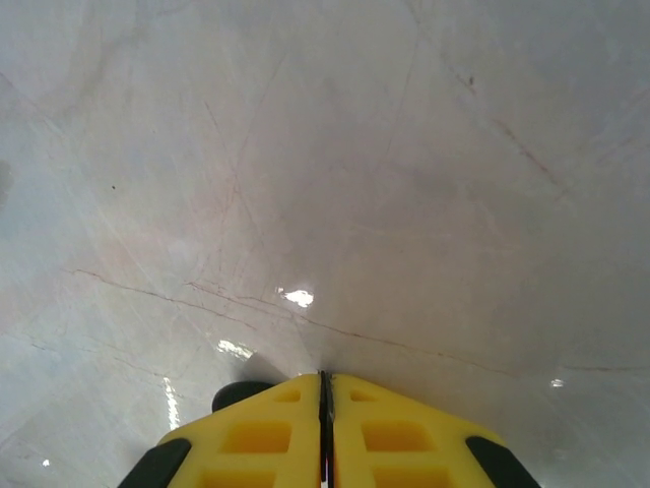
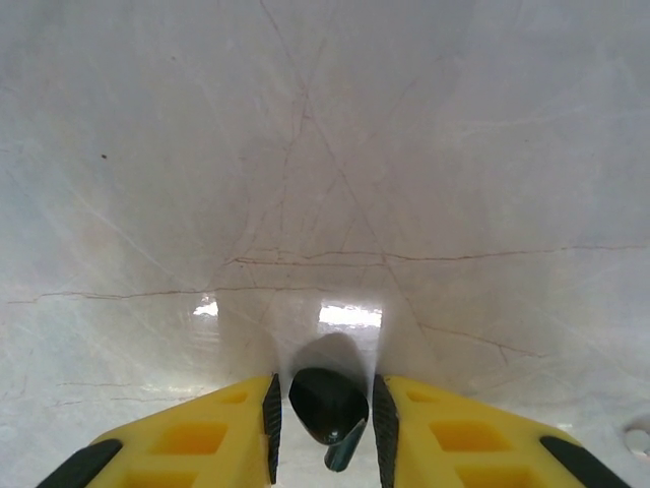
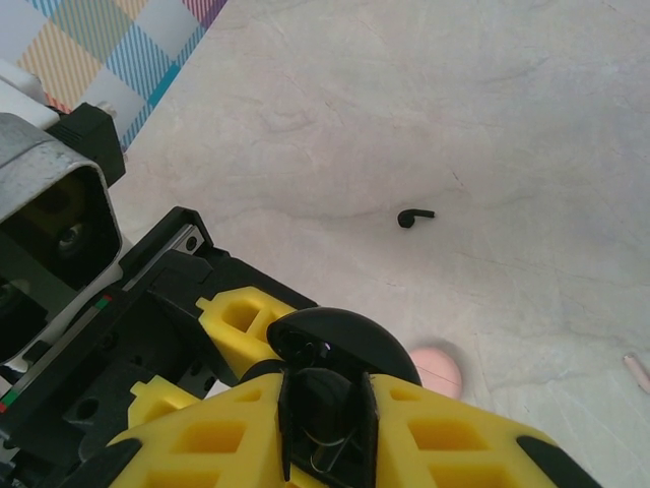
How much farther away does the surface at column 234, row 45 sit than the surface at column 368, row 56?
The surface at column 234, row 45 is 0.139m farther back.

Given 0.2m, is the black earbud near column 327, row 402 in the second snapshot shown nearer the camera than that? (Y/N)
Y

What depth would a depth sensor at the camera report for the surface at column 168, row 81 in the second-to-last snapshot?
The surface at column 168, row 81 in the second-to-last snapshot sits about 0.065m away.

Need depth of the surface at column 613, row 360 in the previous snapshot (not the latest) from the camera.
It's about 0.082m away.

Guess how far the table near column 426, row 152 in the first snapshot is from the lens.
0.062m or so.

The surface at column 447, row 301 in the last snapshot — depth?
I'd say 0.326m.

